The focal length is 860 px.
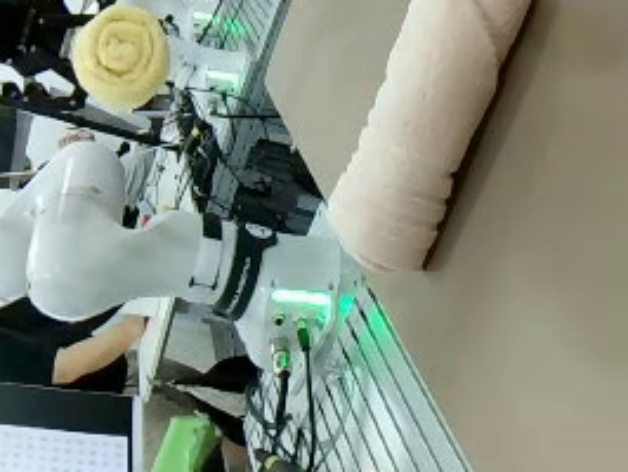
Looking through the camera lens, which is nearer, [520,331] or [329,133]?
[520,331]

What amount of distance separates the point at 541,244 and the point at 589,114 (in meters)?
0.077

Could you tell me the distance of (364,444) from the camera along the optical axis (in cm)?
95.4

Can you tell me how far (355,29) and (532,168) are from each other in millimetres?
437

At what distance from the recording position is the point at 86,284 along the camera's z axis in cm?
100.4

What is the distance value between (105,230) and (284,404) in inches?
13.10

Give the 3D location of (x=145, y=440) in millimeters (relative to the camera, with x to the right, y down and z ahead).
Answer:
(-298, 347, 1431)

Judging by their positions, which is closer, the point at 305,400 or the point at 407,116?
the point at 407,116

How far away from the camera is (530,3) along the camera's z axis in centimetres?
53.7

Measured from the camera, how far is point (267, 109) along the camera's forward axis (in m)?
2.157

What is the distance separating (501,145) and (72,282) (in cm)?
62.9

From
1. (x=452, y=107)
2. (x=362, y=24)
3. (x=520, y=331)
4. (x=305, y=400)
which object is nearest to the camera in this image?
(x=520, y=331)

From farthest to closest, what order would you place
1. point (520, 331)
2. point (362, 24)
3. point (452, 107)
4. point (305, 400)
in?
1. point (305, 400)
2. point (362, 24)
3. point (452, 107)
4. point (520, 331)

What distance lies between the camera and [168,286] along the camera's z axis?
106.6 centimetres

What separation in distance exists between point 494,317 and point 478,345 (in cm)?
2.3

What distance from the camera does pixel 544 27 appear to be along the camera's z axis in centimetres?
51.4

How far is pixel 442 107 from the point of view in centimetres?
52.4

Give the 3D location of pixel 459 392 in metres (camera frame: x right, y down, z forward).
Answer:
(0.087, 0.096, 0.509)

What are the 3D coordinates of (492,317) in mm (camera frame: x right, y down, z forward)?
(104, 48, 494)

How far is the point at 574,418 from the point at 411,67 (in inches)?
9.69

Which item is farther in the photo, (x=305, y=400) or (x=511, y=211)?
(x=305, y=400)

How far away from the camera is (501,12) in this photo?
1.682ft

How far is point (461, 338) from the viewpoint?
0.520 metres
